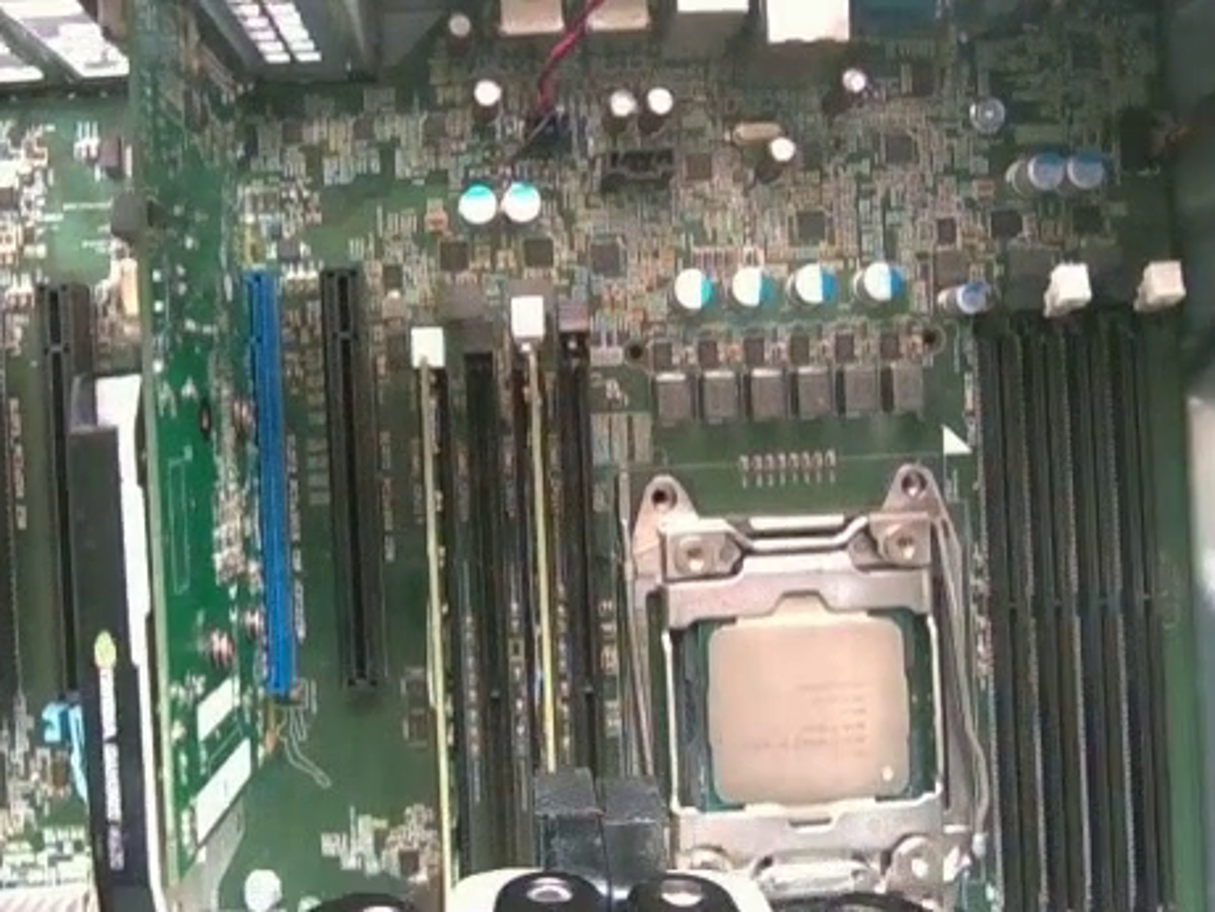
the square CPU socket at (x=810, y=697) measured width (mm) = 44
the square CPU socket at (x=810, y=697) distance from lens (mm) = 225
